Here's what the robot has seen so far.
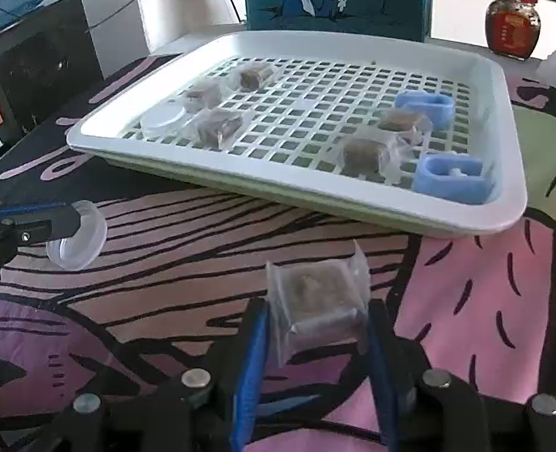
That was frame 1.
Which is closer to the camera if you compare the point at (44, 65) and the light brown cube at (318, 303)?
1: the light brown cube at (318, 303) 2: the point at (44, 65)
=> 1
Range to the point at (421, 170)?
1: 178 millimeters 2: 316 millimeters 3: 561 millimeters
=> 1
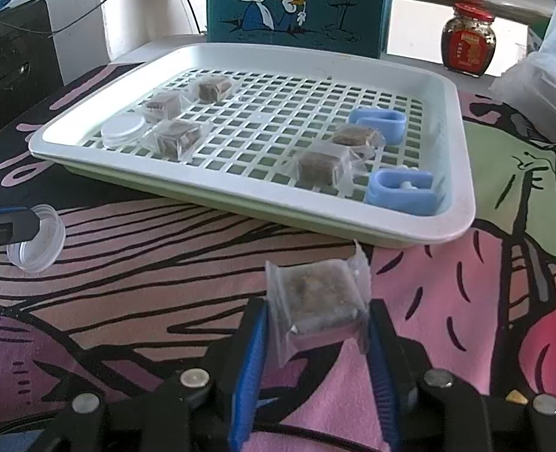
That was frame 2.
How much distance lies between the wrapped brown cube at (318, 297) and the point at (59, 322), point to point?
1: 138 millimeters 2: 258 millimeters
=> 1
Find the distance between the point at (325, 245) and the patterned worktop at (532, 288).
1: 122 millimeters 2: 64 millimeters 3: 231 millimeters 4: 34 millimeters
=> 1
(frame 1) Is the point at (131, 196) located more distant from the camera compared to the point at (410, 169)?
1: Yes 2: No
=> 1
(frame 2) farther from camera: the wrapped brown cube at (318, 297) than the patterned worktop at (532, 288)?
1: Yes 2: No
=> 2
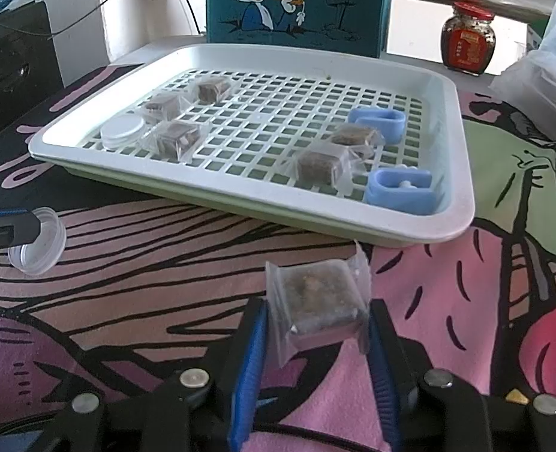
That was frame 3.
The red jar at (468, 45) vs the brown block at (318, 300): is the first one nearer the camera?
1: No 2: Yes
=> 1
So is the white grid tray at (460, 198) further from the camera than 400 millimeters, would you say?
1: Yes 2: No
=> 2
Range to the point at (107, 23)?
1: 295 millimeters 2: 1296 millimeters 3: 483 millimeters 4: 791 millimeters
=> 3
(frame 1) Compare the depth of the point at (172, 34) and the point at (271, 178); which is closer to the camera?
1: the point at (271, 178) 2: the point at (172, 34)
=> 1
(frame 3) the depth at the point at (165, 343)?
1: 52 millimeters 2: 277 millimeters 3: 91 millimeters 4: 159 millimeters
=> 4
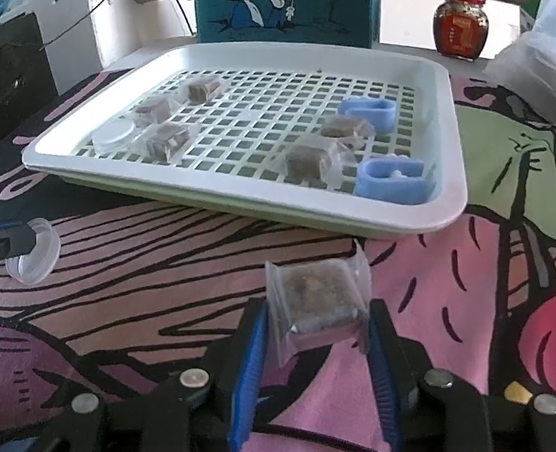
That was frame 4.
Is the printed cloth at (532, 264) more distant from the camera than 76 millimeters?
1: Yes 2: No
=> 1
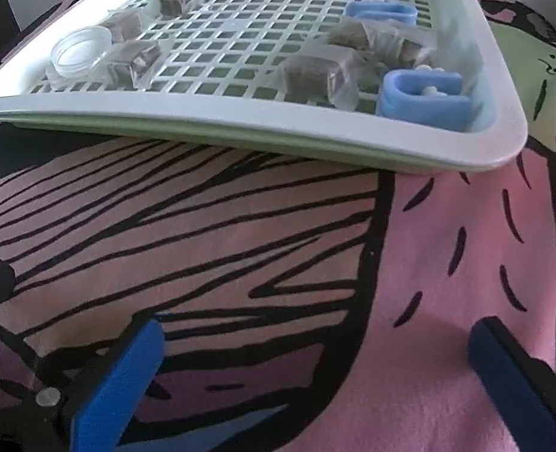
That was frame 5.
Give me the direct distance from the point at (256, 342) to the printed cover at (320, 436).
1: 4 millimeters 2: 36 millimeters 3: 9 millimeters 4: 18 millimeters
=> 2
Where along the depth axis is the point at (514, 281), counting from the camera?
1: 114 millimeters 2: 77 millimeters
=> 1
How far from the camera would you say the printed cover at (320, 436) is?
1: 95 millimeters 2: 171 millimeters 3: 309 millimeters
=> 1
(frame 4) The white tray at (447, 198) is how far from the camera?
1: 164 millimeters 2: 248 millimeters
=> 1
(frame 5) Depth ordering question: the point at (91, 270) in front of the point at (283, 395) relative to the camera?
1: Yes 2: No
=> 2
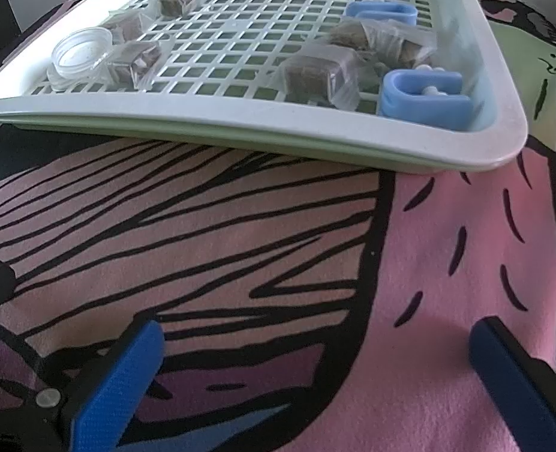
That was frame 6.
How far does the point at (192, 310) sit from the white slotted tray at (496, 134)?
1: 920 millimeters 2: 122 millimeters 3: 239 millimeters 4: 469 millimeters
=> 2
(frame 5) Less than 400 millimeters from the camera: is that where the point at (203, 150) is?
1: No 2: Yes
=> 2
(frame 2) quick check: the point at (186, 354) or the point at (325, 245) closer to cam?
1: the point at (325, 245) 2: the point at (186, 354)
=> 2
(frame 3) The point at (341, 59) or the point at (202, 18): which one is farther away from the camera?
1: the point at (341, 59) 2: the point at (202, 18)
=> 2
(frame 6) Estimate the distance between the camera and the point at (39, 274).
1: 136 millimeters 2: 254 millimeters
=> 1
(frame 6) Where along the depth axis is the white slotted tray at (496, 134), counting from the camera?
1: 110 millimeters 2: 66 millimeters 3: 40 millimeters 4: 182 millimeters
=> 1
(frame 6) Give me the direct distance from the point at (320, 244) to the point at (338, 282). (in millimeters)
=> 16 millimeters.
